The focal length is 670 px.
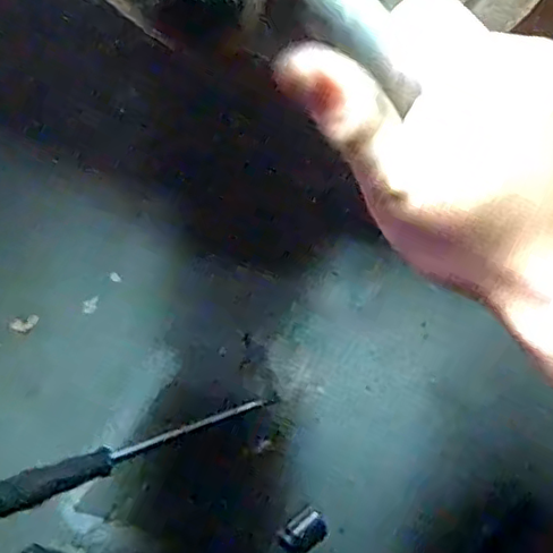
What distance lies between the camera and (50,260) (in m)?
0.76

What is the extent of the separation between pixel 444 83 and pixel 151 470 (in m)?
0.58

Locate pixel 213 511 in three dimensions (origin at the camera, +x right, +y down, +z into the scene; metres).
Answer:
(-0.061, 0.234, 0.696)

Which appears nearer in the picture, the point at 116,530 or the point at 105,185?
the point at 116,530

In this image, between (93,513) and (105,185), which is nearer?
(93,513)

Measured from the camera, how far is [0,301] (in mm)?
748

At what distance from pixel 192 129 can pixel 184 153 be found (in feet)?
0.10

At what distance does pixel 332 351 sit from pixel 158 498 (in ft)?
0.76

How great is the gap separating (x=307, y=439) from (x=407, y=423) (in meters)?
0.10

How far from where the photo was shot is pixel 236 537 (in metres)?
0.69

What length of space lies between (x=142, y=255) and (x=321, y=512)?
33.4 centimetres

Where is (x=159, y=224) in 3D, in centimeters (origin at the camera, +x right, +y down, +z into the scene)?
(-13.3, -6.0, 76.7)

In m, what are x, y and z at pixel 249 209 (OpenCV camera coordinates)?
(-0.029, -0.078, 0.761)

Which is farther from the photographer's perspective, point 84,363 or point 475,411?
point 84,363

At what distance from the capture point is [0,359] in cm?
74.1

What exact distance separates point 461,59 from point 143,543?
60.8 cm

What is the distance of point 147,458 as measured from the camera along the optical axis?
0.70 m

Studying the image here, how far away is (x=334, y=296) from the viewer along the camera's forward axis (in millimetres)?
746

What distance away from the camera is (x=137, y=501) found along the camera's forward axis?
0.70 metres

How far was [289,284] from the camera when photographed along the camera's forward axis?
0.75 metres

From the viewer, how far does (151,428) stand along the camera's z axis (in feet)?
2.35
